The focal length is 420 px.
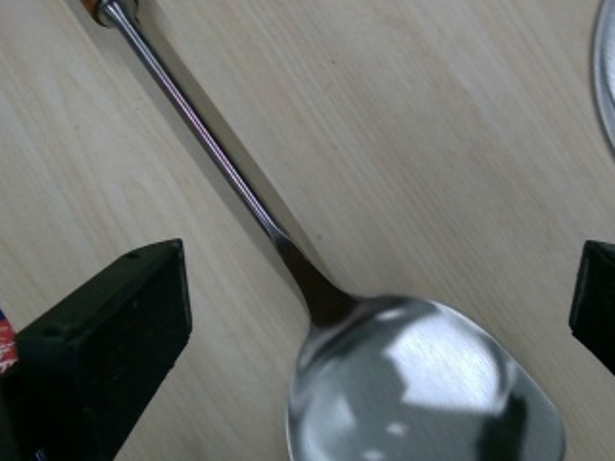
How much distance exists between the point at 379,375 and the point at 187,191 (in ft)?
0.328

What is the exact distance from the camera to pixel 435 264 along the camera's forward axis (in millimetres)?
155

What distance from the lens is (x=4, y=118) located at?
16.8 cm

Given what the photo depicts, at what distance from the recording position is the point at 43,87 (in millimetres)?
168

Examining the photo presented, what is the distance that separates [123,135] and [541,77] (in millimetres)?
162

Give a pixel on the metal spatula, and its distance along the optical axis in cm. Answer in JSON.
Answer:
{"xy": [418, 383], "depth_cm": 15.0}

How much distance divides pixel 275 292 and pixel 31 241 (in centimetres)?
9.4

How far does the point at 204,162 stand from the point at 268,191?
27 mm

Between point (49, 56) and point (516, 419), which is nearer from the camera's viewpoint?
point (516, 419)

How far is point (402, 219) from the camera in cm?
15.7

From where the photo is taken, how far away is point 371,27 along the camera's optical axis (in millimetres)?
160

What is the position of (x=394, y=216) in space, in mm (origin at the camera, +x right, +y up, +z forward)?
(34, 5, 157)

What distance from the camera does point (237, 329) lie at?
0.159 m

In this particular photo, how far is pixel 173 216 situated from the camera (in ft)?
0.533

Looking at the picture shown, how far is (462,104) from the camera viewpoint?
156mm

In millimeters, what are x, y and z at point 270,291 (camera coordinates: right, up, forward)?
(-14, -23, 159)
